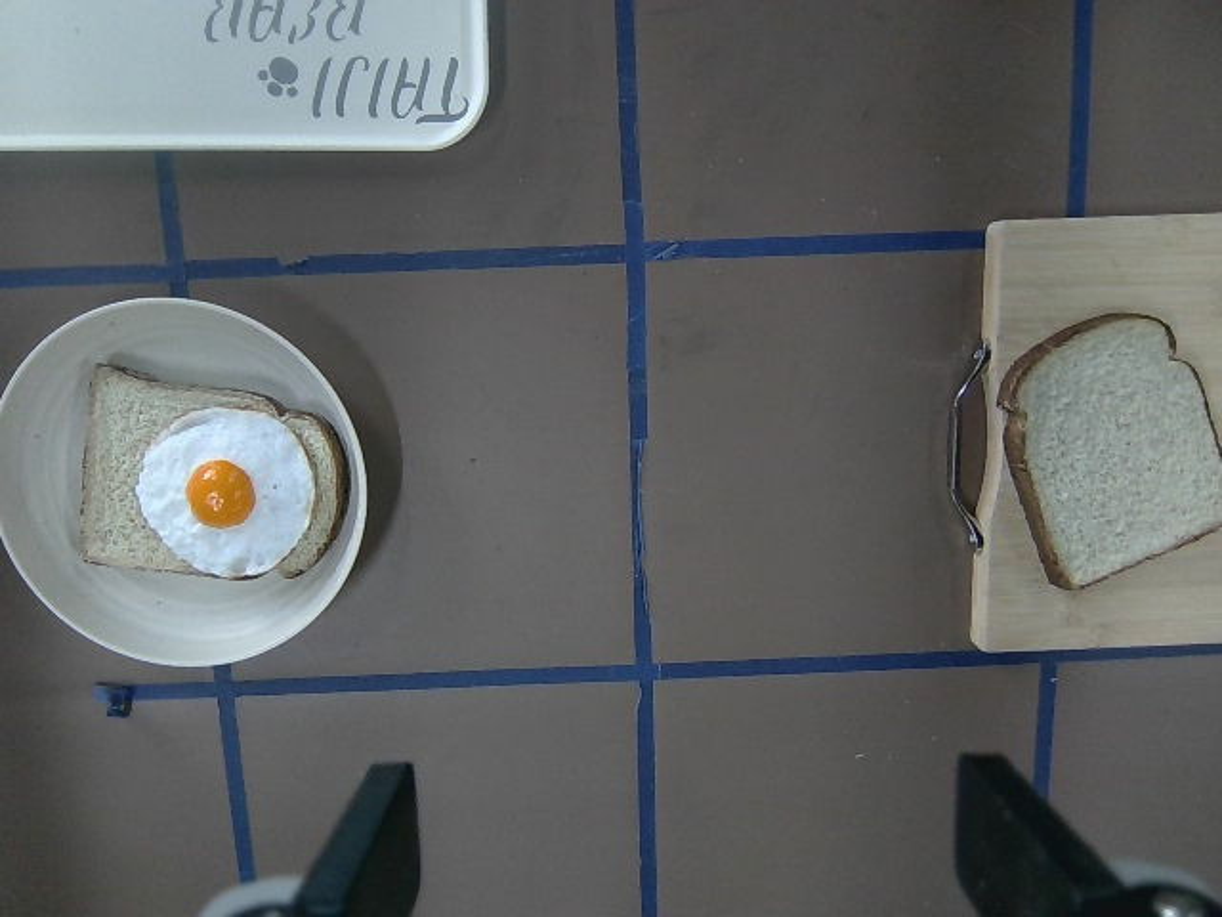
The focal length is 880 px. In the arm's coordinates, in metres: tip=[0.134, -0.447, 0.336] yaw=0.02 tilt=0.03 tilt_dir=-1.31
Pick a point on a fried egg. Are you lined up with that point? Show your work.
Fried egg: pixel (226, 478)
Going straight down, the gripper lands at: (634, 489)
Offset right in the image ≈ -0.215 m
Offset up in the image ≈ 0.015 m
Image right, in the arm's axes = (cos(yaw), sin(yaw)) = (cos(0.02), sin(0.02)) = (1.000, 0.020)
Image up, in the arm's axes = (-sin(yaw), cos(yaw)) = (-0.020, 1.000)
Move = offset right * image right + offset up * image up = -0.215 * (1.000, 0.020) + 0.015 * (-0.020, 1.000) = (-0.215, 0.011) m
Goal = tip + move = (0.134, -0.447) + (-0.215, 0.011) = (-0.081, -0.436) m
Distance to move = sqrt((-0.215)^2 + 0.011^2) = 0.215 m
Lined up (within 0.02 m)? 0.215 >= 0.02, so no
